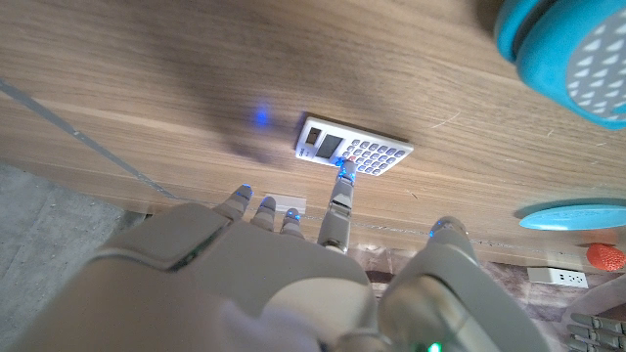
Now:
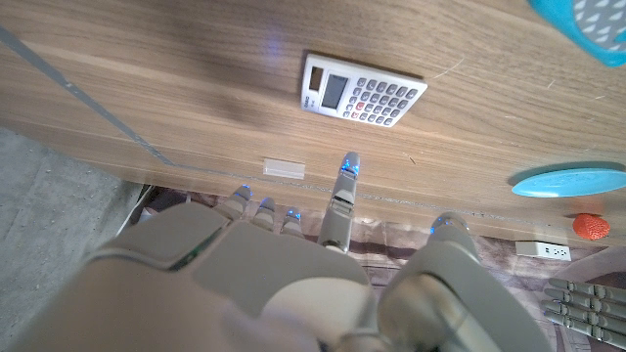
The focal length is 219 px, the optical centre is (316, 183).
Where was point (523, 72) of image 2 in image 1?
[521, 123]
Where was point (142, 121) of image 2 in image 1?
[145, 162]
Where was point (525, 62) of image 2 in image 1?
[522, 115]
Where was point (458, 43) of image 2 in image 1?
[453, 100]
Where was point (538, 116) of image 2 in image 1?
[540, 160]
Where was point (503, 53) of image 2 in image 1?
[499, 107]
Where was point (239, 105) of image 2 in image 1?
[239, 149]
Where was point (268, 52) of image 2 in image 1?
[267, 107]
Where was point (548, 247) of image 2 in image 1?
[562, 274]
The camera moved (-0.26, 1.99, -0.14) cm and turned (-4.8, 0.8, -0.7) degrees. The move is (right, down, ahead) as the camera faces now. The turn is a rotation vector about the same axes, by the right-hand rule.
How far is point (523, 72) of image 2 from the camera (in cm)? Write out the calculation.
Same point in image 1: (521, 123)
Lens distortion: small, but non-square pixels can throw off triangulation
Depth by eye: about 13.8 cm
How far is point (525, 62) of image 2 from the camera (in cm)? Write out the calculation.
Same point in image 1: (522, 115)
Lens distortion: small, but non-square pixels can throw off triangulation
Depth by eye: about 13.1 cm
